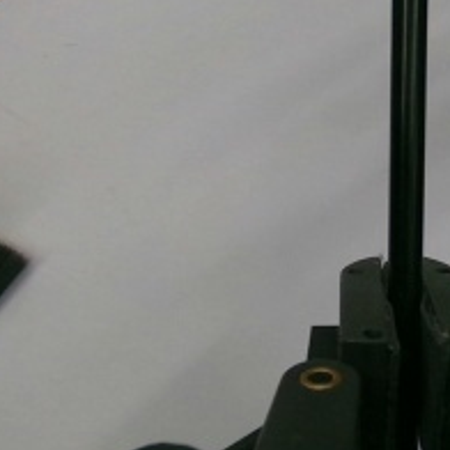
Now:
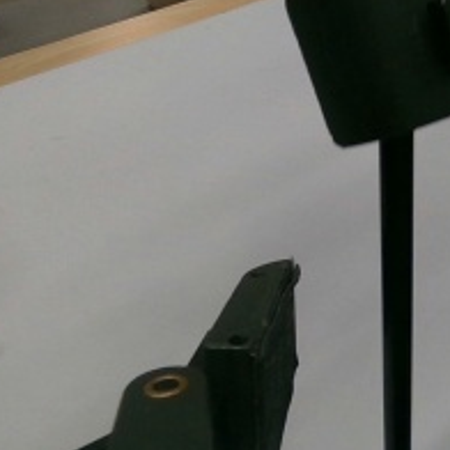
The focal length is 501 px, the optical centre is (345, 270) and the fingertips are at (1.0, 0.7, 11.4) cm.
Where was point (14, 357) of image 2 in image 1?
[61, 258]
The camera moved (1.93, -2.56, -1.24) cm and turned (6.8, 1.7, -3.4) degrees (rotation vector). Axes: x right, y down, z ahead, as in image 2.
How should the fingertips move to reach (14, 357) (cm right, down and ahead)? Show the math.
Same point in image 1: (61, 258)
Lens distortion: small
With the camera's turn undone = (61, 258) rotated by (-6.8, -1.7, 3.4) degrees = (40, 300)
Parallax in y = 300 - 357 = -57 px
Pixels from centre = 300 - 270 = 30 px
Depth = (focal length × move down - pixels from centre × move ahead) / parallax = (501 × (-2.56) - 30 × (-1.24)) / (-57) = (-1282.56 - (-37.2)) / (-57) = -1245.36 / (-57) = 21.8 cm
Right of the camera ≈ -14.6 cm
Down from the camera ≈ 3.8 cm
From the fingertips = (right, down, depth) - fingertips = (-14.6, 3.8, 21.8) - (1.0, 0.7, 11.4) = (-15.6, 3.1, 10.4) cm
Between the fingers? no
